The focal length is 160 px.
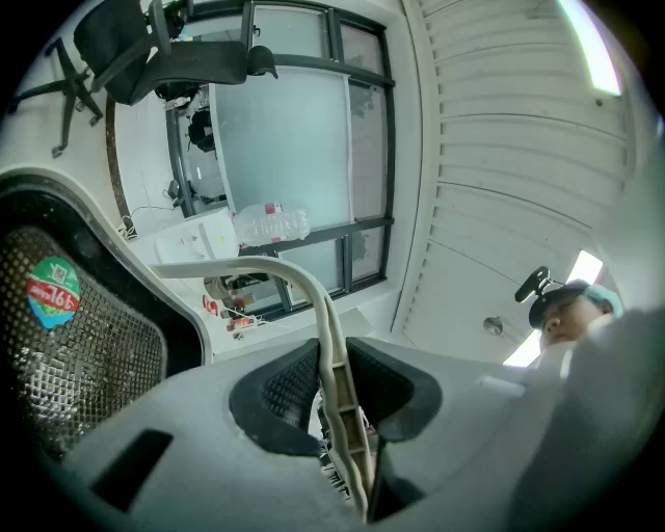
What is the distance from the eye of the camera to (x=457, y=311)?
5.552 ft

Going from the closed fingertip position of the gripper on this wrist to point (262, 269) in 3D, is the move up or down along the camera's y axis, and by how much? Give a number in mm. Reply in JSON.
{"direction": "up", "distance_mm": 48}

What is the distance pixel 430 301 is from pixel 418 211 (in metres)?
1.345

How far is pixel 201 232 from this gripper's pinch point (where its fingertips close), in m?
0.925

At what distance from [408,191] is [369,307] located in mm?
1595

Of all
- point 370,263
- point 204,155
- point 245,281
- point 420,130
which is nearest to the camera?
point 204,155

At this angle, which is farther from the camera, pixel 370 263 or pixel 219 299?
pixel 370 263

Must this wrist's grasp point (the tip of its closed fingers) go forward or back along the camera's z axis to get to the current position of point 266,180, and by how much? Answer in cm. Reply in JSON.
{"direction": "forward", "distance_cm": 113.8}

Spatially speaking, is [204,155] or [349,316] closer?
[204,155]

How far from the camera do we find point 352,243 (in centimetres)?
194.7

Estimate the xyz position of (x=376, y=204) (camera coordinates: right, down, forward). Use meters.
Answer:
(0.561, -0.756, 1.871)

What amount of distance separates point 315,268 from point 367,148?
1.512 m

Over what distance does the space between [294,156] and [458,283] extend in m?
2.297

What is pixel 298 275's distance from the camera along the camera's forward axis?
0.388ft

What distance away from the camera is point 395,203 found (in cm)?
185.7

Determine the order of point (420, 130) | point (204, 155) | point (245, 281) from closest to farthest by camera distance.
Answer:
point (204, 155), point (420, 130), point (245, 281)

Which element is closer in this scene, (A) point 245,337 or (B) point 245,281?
(A) point 245,337

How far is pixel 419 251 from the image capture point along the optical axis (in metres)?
1.931

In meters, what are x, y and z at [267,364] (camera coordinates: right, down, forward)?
(-0.033, 0.051, 0.067)

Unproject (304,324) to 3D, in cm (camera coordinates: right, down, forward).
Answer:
(-33.4, 74.5, 181.0)

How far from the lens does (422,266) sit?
206.6 centimetres

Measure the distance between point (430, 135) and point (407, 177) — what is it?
533mm

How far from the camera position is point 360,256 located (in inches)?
83.70

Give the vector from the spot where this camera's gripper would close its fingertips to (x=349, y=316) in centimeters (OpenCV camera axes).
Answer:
(20.8, 61.3, 178.9)

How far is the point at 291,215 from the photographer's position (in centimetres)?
88.9

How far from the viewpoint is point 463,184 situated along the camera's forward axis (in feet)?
4.040

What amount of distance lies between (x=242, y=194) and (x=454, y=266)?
241.7cm
